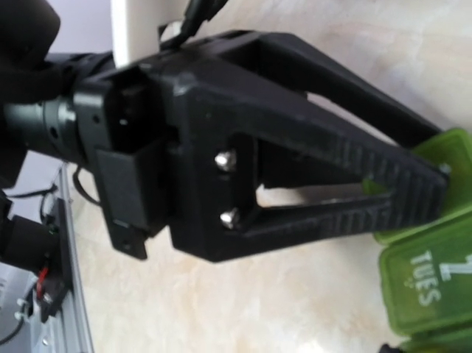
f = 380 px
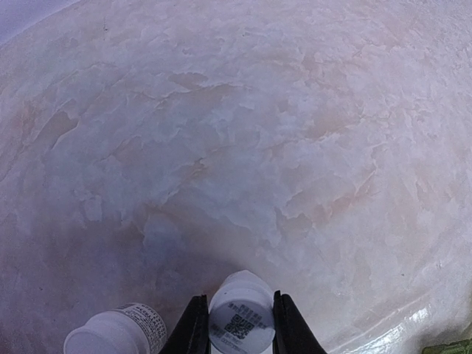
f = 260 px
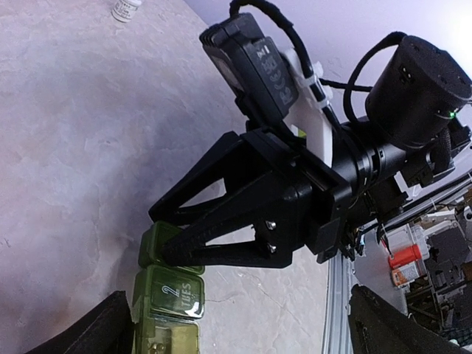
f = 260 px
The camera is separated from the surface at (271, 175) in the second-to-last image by 160mm.
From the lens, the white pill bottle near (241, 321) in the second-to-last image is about 77mm away.
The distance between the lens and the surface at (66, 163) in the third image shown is 148mm.
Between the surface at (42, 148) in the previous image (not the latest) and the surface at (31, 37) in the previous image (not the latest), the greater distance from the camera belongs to the surface at (31, 37) in the previous image (not the latest).
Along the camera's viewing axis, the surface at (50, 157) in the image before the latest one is 161mm out.
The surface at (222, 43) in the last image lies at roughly 98mm from the camera.
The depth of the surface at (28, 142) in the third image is 131mm.
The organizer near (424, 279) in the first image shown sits 97mm from the camera.
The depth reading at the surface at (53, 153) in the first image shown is 167mm.
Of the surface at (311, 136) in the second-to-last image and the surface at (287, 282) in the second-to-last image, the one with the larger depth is the surface at (311, 136) in the second-to-last image.
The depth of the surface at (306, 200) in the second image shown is 156mm.
